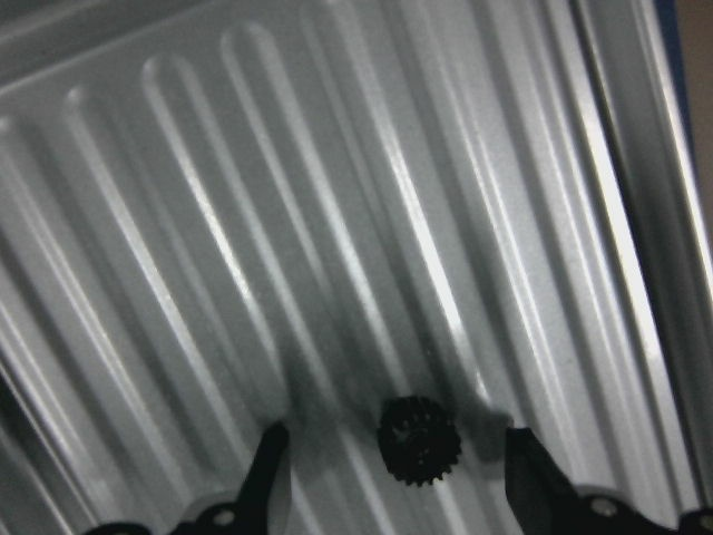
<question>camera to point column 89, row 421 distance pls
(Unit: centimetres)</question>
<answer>14.7</answer>
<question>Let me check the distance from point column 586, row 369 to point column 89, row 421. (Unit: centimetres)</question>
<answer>14.5</answer>
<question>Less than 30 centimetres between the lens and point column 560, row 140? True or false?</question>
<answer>True</answer>
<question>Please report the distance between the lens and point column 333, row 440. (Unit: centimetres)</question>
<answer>15.4</answer>
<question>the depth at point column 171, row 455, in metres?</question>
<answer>0.151</answer>
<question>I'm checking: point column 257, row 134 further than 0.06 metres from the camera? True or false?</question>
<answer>True</answer>
